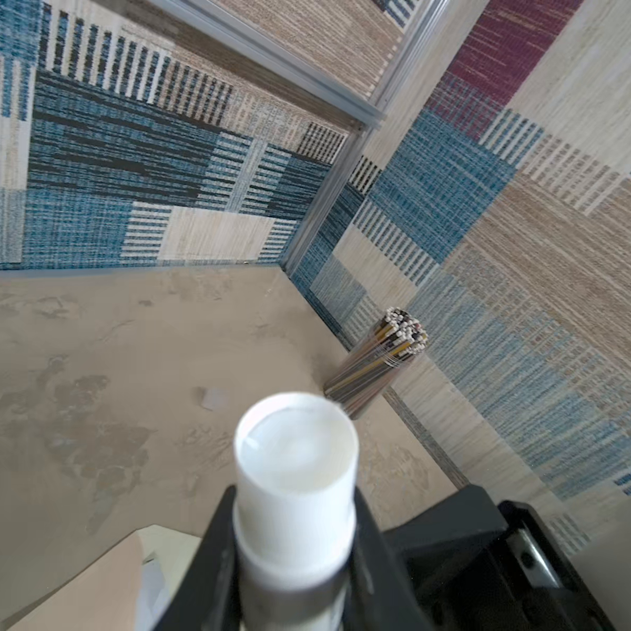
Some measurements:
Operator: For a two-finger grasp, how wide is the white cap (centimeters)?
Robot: Approximately 2.1 cm
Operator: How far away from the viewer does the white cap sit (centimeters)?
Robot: Approximately 5.9 cm
